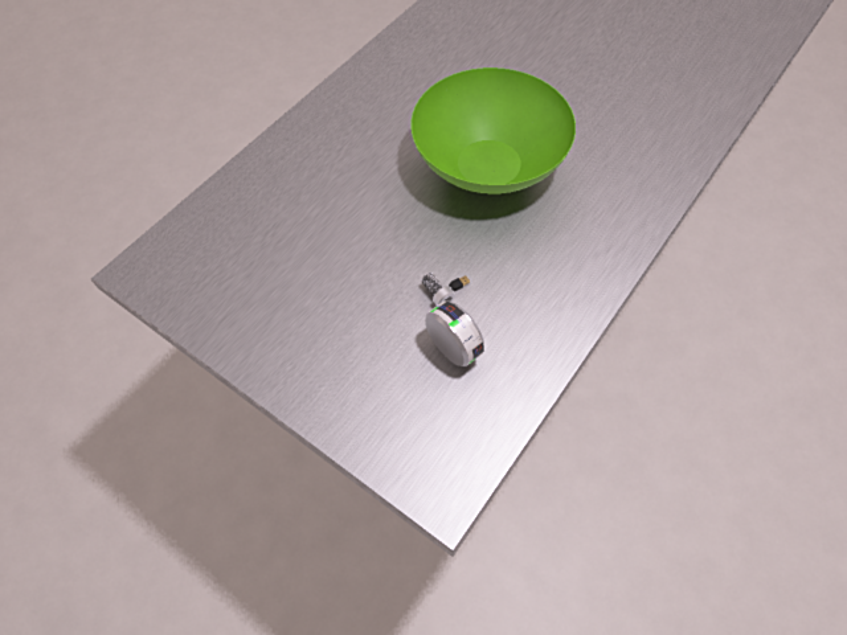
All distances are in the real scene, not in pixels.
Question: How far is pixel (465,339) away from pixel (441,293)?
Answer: 11.0 centimeters.

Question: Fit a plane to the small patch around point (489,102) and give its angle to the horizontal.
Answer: 47°.

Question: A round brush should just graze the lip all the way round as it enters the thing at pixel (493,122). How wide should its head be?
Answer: 24.2 centimeters.

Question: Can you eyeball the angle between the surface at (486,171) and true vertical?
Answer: 90°.

